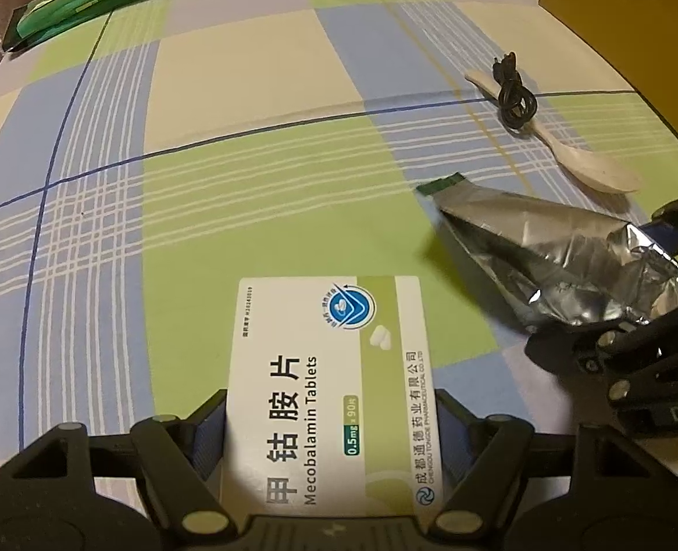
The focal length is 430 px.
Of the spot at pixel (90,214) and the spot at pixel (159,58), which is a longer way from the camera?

spot at pixel (159,58)

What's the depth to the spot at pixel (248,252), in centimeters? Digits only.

20.8

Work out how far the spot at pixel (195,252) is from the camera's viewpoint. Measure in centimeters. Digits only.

20.8

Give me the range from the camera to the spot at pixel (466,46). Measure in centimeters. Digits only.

32.4

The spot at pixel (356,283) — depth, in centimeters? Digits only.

16.0

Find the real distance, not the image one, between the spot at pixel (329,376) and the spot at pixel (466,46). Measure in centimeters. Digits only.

31.5

